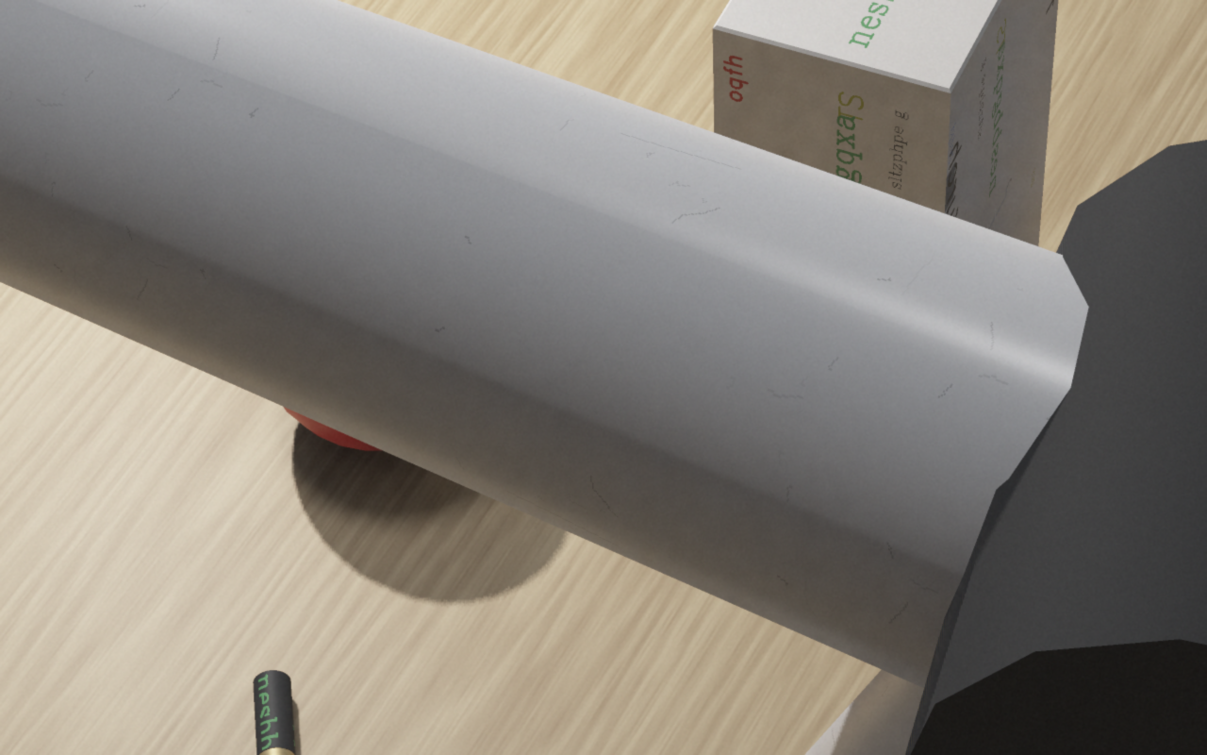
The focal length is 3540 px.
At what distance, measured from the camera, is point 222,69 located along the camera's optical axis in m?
0.557

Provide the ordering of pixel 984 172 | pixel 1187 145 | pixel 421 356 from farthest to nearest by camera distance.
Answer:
pixel 984 172 → pixel 421 356 → pixel 1187 145

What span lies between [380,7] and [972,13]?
30.2cm

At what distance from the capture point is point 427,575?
1005mm

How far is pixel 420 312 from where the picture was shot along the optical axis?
1.731 ft

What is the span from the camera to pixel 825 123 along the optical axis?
3.043ft

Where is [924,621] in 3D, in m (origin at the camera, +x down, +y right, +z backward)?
(0.033, 0.044, -0.485)

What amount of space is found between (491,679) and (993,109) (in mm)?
208

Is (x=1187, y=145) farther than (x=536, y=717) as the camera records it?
No

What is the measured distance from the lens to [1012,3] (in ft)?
3.072

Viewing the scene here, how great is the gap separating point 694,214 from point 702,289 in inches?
0.55

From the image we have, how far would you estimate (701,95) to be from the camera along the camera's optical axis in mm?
1134

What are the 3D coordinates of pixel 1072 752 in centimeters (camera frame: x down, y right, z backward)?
(4.7, 5.9, -44.8)

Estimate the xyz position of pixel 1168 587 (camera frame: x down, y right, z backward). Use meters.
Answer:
(0.026, 0.069, -0.433)

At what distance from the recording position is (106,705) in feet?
3.207

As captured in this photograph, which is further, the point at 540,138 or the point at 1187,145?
the point at 540,138

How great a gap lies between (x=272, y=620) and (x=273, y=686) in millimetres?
33

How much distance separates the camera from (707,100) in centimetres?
113.2

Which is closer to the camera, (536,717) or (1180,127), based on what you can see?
(536,717)

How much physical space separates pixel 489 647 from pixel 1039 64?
224 mm

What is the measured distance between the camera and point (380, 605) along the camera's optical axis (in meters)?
0.998

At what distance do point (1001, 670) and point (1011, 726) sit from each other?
1.1cm

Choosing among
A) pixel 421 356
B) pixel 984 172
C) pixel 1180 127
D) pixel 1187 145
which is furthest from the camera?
pixel 1180 127
